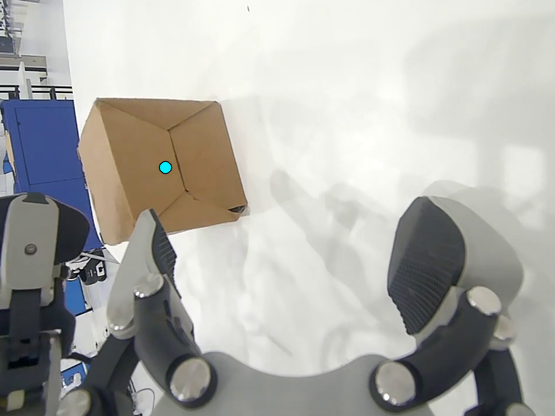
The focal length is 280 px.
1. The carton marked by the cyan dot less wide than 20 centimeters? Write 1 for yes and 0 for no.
1
